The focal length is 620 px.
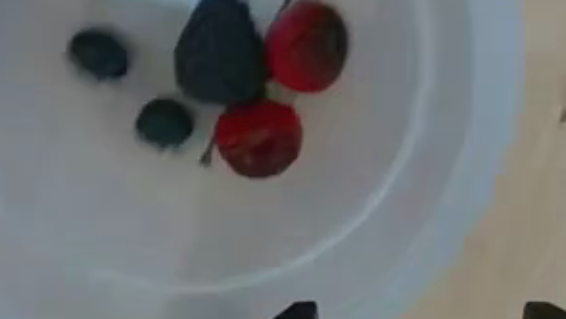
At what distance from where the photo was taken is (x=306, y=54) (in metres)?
0.173

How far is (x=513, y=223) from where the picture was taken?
7.54 inches

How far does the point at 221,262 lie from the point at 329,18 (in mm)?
78

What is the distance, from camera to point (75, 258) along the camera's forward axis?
189mm

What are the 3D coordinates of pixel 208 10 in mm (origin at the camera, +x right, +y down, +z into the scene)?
(-19, -40, 175)

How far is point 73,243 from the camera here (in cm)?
18.8

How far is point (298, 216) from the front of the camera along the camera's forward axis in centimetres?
18.9

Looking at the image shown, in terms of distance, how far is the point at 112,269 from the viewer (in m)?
0.190

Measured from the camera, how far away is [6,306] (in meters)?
0.190

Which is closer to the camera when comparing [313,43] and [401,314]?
[313,43]

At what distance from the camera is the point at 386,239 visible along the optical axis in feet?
0.627

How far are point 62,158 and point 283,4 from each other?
0.251ft

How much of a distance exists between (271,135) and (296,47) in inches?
0.98

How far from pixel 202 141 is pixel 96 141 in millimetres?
30

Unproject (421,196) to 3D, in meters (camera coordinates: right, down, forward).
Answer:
(0.043, 0.012, 0.189)

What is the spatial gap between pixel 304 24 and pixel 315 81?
0.016 meters

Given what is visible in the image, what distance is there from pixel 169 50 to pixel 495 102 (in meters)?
0.097

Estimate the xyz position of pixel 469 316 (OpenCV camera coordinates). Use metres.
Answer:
(0.061, 0.051, 0.196)

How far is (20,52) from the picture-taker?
181mm
